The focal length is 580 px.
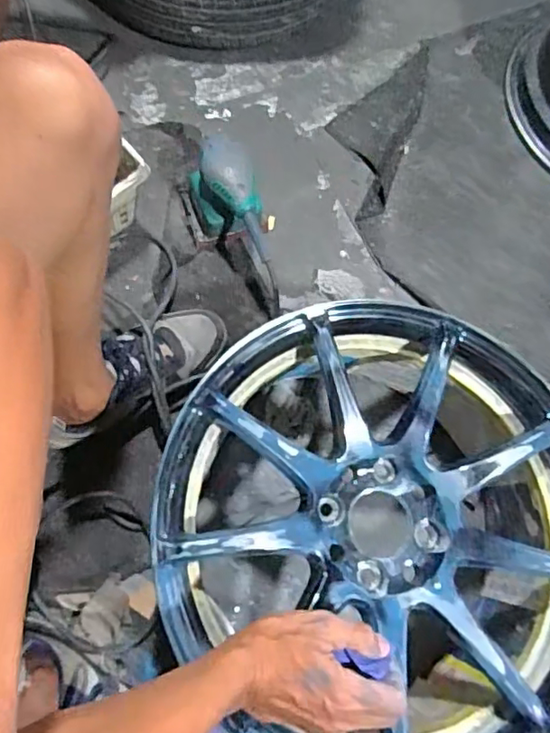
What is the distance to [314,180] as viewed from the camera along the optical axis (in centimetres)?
88.8

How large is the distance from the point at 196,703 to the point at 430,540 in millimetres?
291

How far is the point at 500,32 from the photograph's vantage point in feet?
3.35

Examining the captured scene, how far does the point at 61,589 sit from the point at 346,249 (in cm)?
58.4

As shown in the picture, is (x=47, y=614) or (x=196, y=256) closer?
(x=47, y=614)

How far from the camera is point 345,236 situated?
2.858 feet

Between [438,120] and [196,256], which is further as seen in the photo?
[438,120]

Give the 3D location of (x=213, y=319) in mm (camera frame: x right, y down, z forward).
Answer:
(-85, -72, 769)

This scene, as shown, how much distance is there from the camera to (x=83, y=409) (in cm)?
66.9

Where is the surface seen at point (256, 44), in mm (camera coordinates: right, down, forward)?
(-35, -559, 935)

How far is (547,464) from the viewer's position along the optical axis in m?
0.64

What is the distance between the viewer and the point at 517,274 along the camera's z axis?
0.87 m

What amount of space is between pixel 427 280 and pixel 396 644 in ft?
1.64

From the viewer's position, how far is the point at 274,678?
47.5 cm

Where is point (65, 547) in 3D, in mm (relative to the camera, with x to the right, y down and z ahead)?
(-251, 204, 707)

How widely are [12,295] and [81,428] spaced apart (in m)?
0.42

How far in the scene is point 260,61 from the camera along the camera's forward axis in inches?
37.80

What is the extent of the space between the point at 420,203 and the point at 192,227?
354 millimetres

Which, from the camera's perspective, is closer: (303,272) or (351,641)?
(351,641)

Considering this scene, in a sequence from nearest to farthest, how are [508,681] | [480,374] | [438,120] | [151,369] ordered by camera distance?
[508,681]
[480,374]
[151,369]
[438,120]

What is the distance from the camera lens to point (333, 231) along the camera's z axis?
871mm

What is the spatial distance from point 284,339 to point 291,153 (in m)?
0.43

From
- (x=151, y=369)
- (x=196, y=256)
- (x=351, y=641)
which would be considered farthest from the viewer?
(x=196, y=256)
